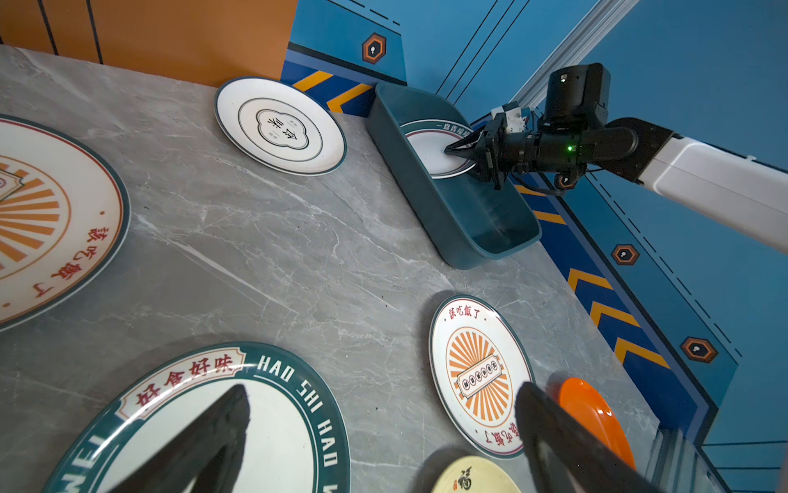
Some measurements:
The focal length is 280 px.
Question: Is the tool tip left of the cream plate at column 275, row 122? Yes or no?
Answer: no

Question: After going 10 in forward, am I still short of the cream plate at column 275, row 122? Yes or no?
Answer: yes

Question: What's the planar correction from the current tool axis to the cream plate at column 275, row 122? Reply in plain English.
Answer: To line the gripper up with the cream plate at column 275, row 122 in its own frame, it should move 6.2 in to the left and 2.1 in up.

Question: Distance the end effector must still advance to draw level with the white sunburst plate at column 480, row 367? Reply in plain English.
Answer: The along-axis distance from the fingertips to the white sunburst plate at column 480, row 367 works out to 7.6 in.

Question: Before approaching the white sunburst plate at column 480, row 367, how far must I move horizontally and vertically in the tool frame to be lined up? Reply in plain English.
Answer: The in-plane displacement from the gripper axis to the white sunburst plate at column 480, row 367 amounts to 5.0 in to the right and 8.5 in down.

